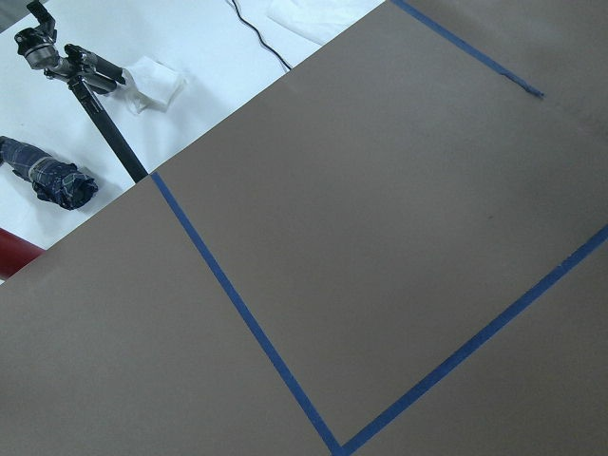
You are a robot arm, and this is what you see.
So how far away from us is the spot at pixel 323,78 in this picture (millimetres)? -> 570
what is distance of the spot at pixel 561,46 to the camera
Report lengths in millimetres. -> 511
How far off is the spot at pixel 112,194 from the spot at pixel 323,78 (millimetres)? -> 395
